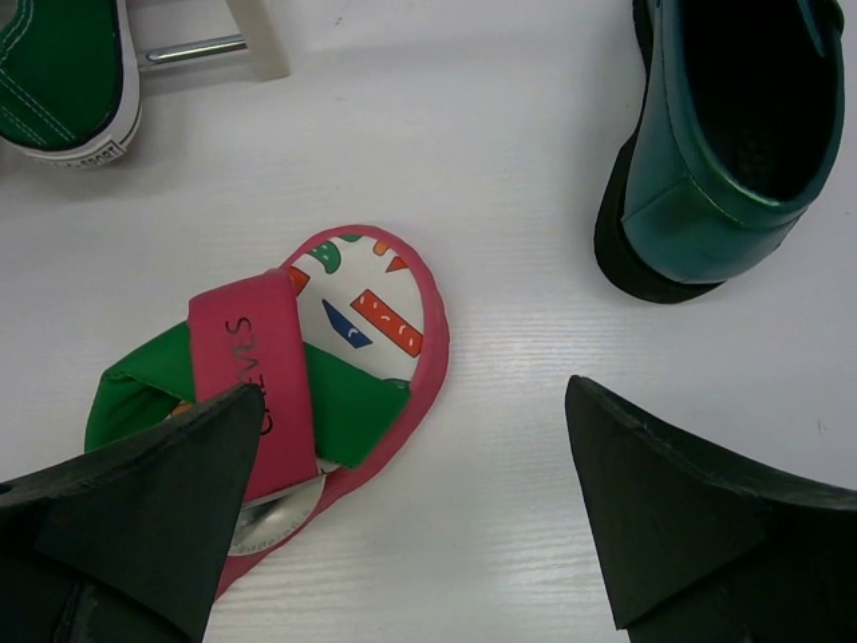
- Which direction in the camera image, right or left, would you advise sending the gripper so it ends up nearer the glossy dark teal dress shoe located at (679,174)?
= right
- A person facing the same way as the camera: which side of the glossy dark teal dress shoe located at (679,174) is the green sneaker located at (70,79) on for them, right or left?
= left
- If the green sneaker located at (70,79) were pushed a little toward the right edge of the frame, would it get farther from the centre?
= no
